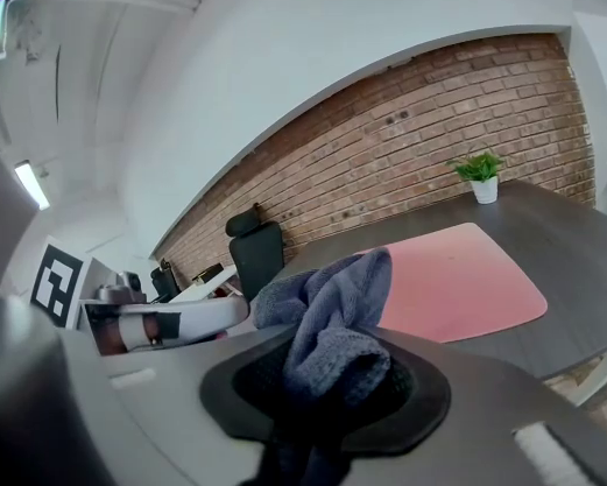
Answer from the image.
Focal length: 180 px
I need to know: is the small plant seen at (475, 177) nearer the camera than the spot at (269, 323) is? Return a boolean.
Answer:
false
how far apart the small plant seen at (475, 177) and the spot at (268, 226)
Reply in plain English.
Answer:
The direct distance between the small plant seen at (475, 177) and the spot at (268, 226) works out to 42.5 inches.
Work out which of the spot at (190, 198) and the spot at (268, 226) is closer to the camera. Reply in plain English.
Answer:
Of the two, the spot at (190, 198) and the spot at (268, 226), the one nearest the camera is the spot at (268, 226).
quick check: the spot at (451, 90) or the spot at (198, 187) closer to cam? Reply in plain English.
Answer:
In the comparison between the spot at (451, 90) and the spot at (198, 187), the closer to the camera is the spot at (451, 90).
How far into the scene is the spot at (397, 190), counting from the camera? Reply in plain English.
Answer:
The z-distance from the camera to the spot at (397, 190) is 29.5 inches.
More than 56 inches between the camera and the spot at (183, 230)? Return a boolean.
Answer:
true
Roughly how far is the spot at (269, 323) from the spot at (397, 190) in the actual scene? Reply in plain English.
Answer:
The segment joining the spot at (269, 323) and the spot at (397, 190) has a length of 33.5 inches.
